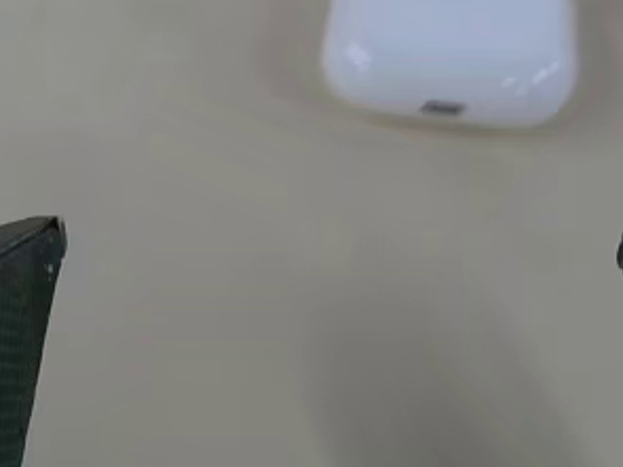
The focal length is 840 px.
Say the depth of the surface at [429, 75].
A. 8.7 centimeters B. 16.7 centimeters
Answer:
B
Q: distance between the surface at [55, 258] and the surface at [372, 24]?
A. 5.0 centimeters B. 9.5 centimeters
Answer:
B
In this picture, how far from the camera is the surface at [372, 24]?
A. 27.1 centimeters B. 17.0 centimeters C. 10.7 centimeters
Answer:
B
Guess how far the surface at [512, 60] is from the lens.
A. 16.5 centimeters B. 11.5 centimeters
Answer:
A
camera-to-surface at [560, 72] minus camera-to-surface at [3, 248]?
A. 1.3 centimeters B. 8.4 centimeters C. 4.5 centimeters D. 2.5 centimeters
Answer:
B
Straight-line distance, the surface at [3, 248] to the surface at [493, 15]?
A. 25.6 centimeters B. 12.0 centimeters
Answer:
B
